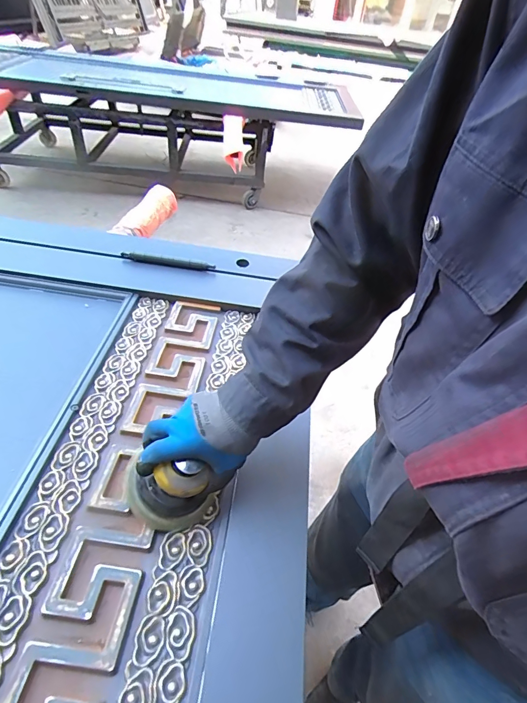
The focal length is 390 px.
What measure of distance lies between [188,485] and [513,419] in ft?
1.14

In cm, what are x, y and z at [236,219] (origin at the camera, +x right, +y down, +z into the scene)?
(-18.6, -90.2, 264.4)

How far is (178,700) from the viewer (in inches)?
14.79

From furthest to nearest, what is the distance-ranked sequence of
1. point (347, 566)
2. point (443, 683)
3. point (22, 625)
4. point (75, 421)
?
point (347, 566) > point (75, 421) > point (443, 683) > point (22, 625)

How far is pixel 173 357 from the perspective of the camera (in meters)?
0.69

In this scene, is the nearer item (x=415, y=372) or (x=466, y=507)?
(x=466, y=507)

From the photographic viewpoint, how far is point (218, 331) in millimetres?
736

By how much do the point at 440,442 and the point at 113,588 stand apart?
0.41 m

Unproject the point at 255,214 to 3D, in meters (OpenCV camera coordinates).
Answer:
(-0.053, -0.959, 2.710)

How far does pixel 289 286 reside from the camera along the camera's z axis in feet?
1.48

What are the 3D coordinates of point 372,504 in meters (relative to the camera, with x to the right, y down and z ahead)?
(0.120, 0.169, 0.429)

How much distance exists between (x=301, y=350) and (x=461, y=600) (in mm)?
267

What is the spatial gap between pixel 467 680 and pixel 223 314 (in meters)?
0.63

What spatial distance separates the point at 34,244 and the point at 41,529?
645 millimetres

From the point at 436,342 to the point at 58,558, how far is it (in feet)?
1.55

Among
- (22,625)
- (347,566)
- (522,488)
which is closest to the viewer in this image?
(522,488)

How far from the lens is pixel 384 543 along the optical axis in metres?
0.39

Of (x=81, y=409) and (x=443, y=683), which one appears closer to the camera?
(x=443, y=683)

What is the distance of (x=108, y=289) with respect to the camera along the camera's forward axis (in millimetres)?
792

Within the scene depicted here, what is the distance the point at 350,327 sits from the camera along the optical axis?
45.5cm

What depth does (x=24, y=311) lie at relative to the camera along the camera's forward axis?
2.589ft

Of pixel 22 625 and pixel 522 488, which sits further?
pixel 22 625

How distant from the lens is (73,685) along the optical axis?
37.7 centimetres
